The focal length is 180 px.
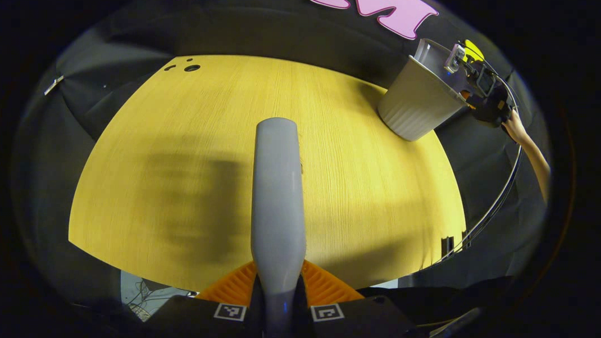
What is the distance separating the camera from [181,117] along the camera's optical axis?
0.271 meters

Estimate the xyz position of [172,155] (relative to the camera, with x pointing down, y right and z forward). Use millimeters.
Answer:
(-28, -201, 233)

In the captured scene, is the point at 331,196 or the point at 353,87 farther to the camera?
the point at 353,87

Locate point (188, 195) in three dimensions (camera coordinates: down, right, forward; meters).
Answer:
(0.041, -0.156, 0.213)

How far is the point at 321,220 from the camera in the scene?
0.242 meters

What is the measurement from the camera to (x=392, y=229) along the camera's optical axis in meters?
0.269

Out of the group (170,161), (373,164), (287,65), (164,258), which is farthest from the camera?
(287,65)

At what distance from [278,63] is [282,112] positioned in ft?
0.868

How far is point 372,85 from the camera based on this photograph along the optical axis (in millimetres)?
539

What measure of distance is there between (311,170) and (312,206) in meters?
0.064

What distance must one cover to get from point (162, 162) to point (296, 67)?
1.484 feet

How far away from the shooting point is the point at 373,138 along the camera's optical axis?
0.368 meters

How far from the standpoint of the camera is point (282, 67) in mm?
433

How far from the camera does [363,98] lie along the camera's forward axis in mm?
457

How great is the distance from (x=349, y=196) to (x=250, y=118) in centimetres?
22.8

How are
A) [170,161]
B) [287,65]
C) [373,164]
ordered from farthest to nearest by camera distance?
[287,65] > [373,164] > [170,161]

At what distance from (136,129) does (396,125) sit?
1.909 ft

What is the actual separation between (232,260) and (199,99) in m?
0.343

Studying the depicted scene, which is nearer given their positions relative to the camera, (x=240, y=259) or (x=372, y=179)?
(x=240, y=259)

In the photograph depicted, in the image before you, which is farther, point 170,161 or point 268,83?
point 268,83

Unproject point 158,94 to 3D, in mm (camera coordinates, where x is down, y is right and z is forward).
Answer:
(-209, -320, 287)

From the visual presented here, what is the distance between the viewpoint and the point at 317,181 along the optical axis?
27.0 cm

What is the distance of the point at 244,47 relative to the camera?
16.05 inches
